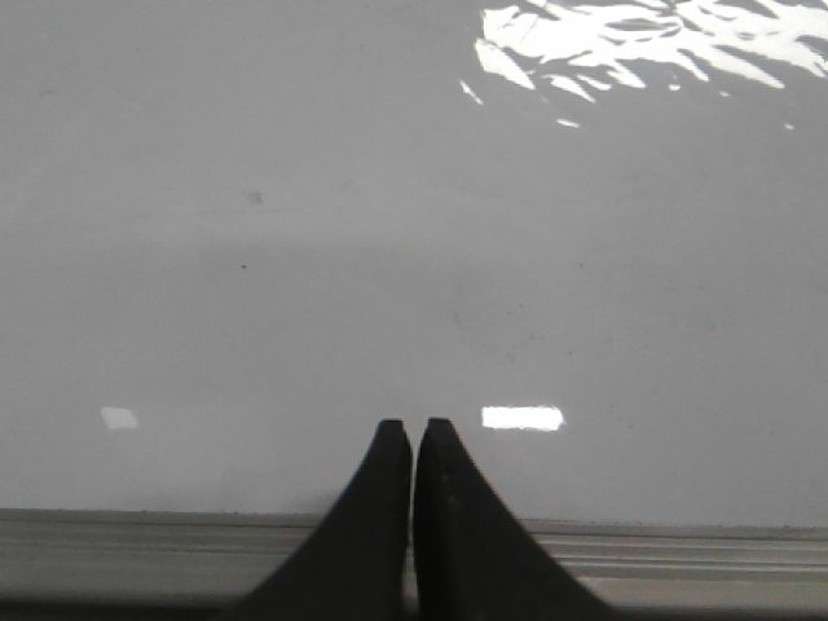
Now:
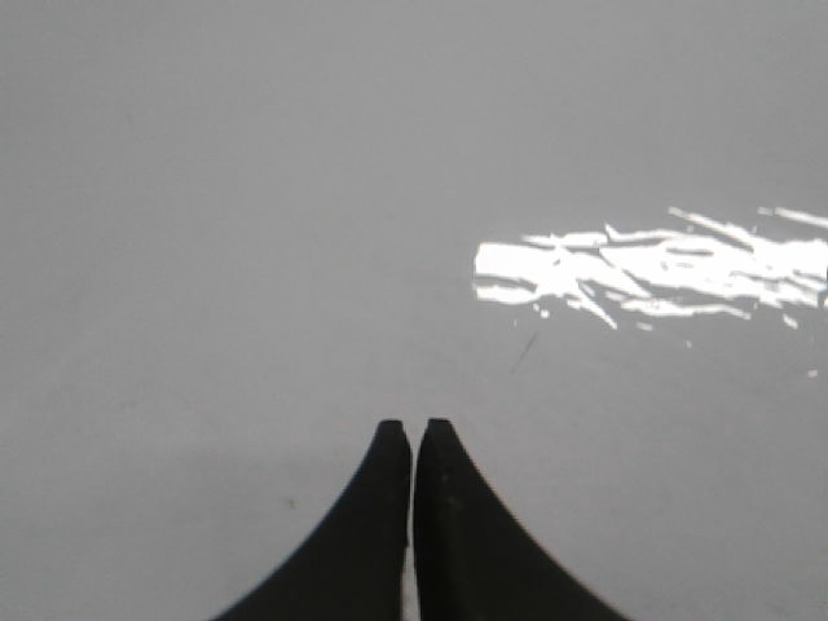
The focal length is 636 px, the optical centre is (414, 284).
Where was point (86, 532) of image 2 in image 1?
[23, 231]
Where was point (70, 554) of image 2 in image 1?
[9, 255]
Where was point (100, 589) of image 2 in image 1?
[49, 290]
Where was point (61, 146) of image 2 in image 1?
out of view
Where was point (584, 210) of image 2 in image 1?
out of view
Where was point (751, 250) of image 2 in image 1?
out of view
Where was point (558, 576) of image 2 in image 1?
on the gripper
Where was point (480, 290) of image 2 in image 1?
out of view
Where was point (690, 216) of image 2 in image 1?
out of view
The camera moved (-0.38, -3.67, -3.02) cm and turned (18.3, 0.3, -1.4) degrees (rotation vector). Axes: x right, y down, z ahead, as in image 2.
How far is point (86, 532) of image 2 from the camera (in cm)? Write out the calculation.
In image 1: (23, 231)
Lens distortion: small
With the camera's turn undone = (23, 231) rotated by (-18.3, -0.3, 1.4) degrees = (8, 427)
Shift in y = 427 − 532 = -105 px
Pixels from centre = 427 − 284 = 143 px
Depth = (focal length × move down − pixels from centre × move ahead) ÷ shift = (636 × (-3.67) − 143 × (-3.02)) ÷ (-105) = (-2334.12 − (-431.86)) ÷ (-105) = -1902.26 ÷ (-105) = 18.1 cm
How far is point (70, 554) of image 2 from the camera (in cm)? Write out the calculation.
In image 1: (9, 255)
Lens distortion: small
With the camera's turn undone = (9, 255) rotated by (-18.3, -0.3, 1.4) degrees = (-12, 452)
Shift in y = 452 − 554 = -102 px
Pixels from centre = 452 − 284 = 168 px
Depth = (focal length × move down − pixels from centre × move ahead) ÷ shift = (636 × (-3.67) − 168 × (-3.02)) ÷ (-102) = (-2334.12 − (-507.36)) ÷ (-102) = -1826.76 ÷ (-102) = 17.9 cm
